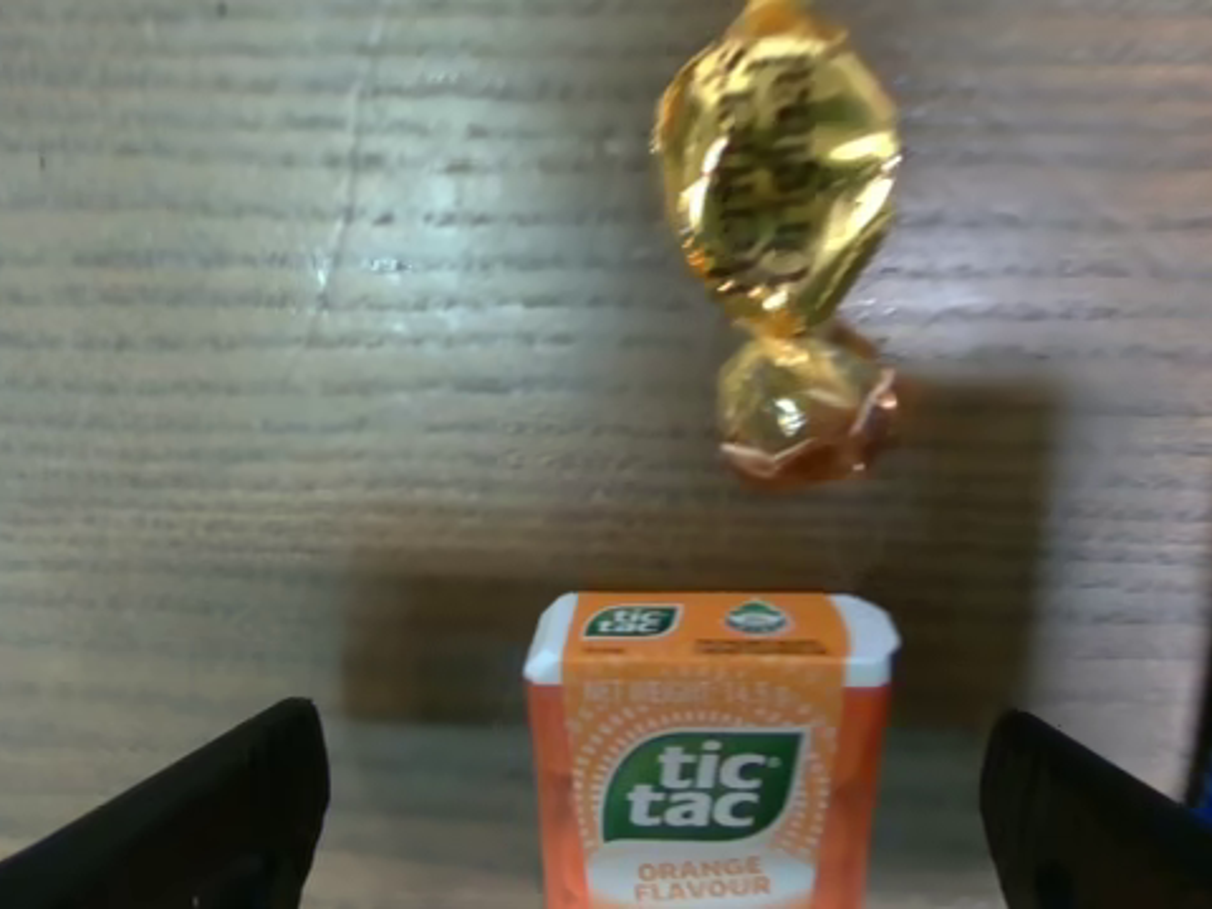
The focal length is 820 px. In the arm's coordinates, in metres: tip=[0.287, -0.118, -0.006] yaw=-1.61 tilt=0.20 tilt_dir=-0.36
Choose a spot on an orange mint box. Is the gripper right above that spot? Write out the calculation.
Orange mint box: at (708, 753)
Going straight down, the gripper lands at: (638, 759)
Gap right in the image ≈ 0.008 m
Gap up in the image ≈ 0.008 m
Image right, in the arm's axes = (cos(yaw), sin(yaw)) = (cos(-1.61), sin(-1.61)) = (-0.039, -0.999)
Image up, in the arm's axes = (-sin(yaw), cos(yaw)) = (0.999, -0.039)
Move = gap right × image right + gap up × image up = 0.008 × (-0.039, -0.999) + 0.008 × (0.999, -0.039) = (0.008, -0.008) m
New position = tip + move = (0.287, -0.118) + (0.008, -0.008) = (0.295, -0.126) m
Length of the move = √(0.008² + (-0.008)²) = 0.011 m
Lined up (within 0.02 m)? 0.011 < 0.02, so yes
